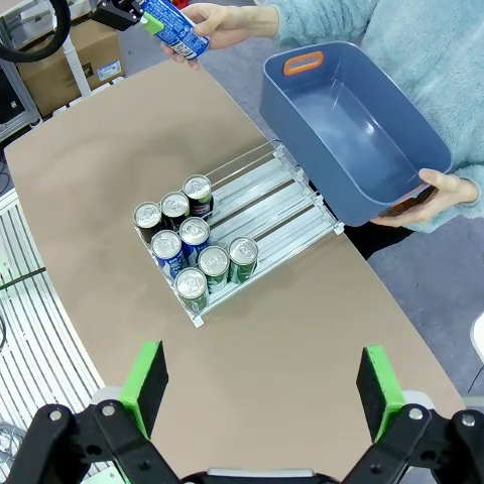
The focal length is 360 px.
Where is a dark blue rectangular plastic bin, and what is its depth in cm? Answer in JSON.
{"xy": [348, 125], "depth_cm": 58.9}
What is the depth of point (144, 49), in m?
2.060
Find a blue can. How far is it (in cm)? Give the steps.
Position in the image: (166, 242)
Opposite edges: (157, 259), (182, 248)
Size in pixels = √((182 − 157)² + (259 − 248)²) = 27 px
Physical size ≈ 4.6 cm
Distance from the camera = focal length × physical size ÷ size in pixels = 360 × 4.6 ÷ 27 = 61.3 cm
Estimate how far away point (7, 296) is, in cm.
79.3
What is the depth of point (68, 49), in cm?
148.1
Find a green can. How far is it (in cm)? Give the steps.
Position in the image: (242, 251)
Opposite edges: (230, 260), (256, 260)
Size in pixels = 256 − 230 = 26 px
Physical size ≈ 4.3 cm
Distance from the camera = focal length × physical size ÷ size in pixels = 360 × 4.3 ÷ 26 = 59.5 cm
